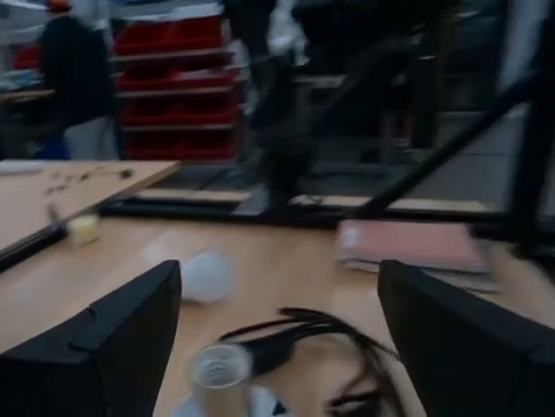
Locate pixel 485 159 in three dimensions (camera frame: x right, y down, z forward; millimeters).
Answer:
(1759, -418, 3300)

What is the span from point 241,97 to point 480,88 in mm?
2534

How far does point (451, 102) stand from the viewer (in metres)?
3.948

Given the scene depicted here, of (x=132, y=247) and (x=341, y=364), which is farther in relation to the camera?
(x=132, y=247)

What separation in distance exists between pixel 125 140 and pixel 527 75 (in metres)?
3.154

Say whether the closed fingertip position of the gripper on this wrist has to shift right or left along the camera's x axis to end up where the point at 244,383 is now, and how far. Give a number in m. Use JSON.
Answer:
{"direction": "left", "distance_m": 0.023}

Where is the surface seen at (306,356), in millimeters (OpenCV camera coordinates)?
(27, 140, 356)

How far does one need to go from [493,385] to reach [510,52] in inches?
183.05

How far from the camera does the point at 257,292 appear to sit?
17.95 inches

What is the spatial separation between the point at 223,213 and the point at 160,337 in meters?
0.581

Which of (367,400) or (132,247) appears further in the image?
(132,247)

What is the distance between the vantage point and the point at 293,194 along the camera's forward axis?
64.4 cm

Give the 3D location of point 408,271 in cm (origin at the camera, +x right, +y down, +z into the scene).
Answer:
(3.4, 1.6, 9.9)

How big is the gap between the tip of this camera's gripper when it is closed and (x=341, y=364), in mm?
270

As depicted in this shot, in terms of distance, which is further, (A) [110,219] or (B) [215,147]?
(B) [215,147]

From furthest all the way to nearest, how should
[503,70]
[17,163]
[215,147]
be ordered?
1. [503,70]
2. [215,147]
3. [17,163]

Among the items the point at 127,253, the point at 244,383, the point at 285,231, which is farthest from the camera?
the point at 285,231

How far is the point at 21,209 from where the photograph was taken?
2.479ft

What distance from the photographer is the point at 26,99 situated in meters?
2.585

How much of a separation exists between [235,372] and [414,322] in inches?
6.63

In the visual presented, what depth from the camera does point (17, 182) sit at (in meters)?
0.964

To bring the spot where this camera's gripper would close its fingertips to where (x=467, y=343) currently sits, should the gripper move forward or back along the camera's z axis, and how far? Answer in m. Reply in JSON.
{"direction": "back", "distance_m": 0.034}

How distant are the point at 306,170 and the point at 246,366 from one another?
17.09 inches

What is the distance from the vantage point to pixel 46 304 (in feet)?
1.425

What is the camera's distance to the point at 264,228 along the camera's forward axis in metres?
0.638

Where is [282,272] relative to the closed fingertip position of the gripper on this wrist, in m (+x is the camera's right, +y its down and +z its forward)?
(0.004, 0.065, 0.392)

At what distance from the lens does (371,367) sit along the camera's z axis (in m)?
0.333
